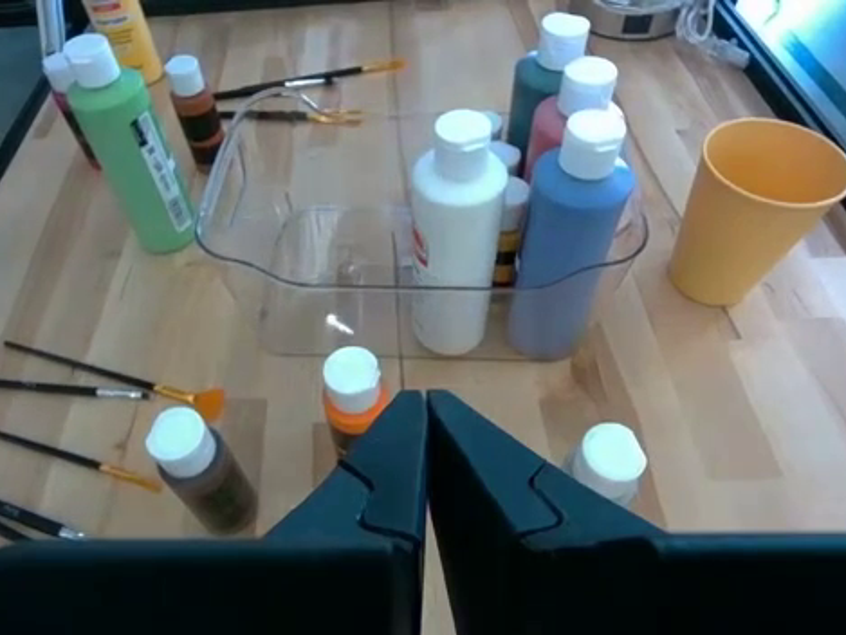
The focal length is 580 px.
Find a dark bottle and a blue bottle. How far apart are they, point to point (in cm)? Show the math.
Dark bottle: pixel (199, 469), depth ≈ 26.7 cm
Blue bottle: pixel (581, 179), depth ≈ 28.0 cm
Gap in the image plane ≈ 22.7 cm
Depth gap = 28.0 − 26.7 = 1.3 cm
Distance = √(gap in the image plane² + depth gap²) = √(22.7² + 1.3²) = 22.7 cm
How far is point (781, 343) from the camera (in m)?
0.389
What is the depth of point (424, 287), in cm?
32.2
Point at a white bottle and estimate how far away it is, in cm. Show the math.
Pixel: (460, 172)
Edges: (415, 232), (498, 232)
Size in the image = 498 − 415 = 83 px
Real size ≈ 4.4 cm
Distance from the camera = focal length × real size / size in the image = 580 × 4.4 / 83 = 30.7 cm
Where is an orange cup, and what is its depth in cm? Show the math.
Pixel: (776, 172)
Edges: (700, 162), (789, 248)
Size in the image = √((789 − 700)² + (248 − 162)²) = 124 px
Real size ≈ 7.6 cm
Distance from the camera = focal length × real size / size in the image = 580 × 7.6 / 124 = 35.5 cm
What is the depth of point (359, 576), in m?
0.033
